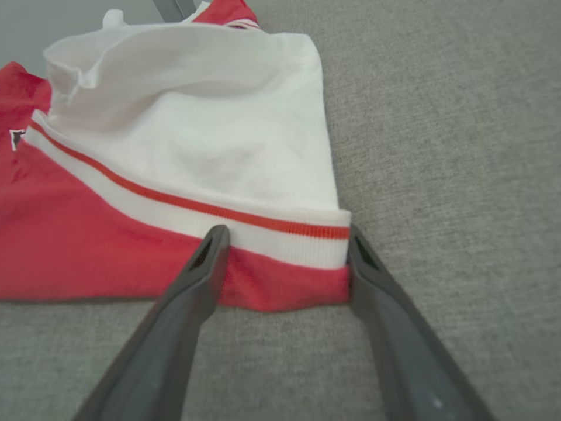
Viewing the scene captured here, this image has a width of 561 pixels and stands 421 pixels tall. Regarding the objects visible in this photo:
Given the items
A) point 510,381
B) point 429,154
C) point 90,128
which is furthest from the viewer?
point 90,128

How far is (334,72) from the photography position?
0.147 metres

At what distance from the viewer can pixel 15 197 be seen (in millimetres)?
133

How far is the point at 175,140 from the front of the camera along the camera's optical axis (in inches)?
4.60

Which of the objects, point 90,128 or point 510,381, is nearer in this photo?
point 510,381

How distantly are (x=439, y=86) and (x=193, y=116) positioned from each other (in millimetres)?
106

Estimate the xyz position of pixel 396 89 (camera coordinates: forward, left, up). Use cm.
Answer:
(12.8, -5.1, 5.3)

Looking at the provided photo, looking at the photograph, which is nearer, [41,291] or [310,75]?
[41,291]

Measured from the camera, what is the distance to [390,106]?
0.405 ft

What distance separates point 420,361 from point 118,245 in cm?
11.0

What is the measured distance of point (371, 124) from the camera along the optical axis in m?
0.120

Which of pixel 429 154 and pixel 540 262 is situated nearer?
pixel 540 262

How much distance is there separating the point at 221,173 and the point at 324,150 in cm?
4.0

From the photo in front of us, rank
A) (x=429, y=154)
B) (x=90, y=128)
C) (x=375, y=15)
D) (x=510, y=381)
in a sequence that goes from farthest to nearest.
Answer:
(x=375, y=15), (x=90, y=128), (x=429, y=154), (x=510, y=381)

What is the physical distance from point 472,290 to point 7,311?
17.9cm

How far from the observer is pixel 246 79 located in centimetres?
13.8

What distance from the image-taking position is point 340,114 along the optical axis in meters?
0.128

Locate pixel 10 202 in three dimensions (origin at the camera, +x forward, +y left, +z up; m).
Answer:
(0.133, 0.132, 0.004)

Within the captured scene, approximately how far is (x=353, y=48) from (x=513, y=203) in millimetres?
111

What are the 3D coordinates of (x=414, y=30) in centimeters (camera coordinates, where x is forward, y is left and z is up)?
(15.1, -7.0, 9.5)

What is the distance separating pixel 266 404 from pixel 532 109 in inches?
5.31

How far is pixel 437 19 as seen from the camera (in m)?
0.152

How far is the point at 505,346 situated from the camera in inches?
2.83
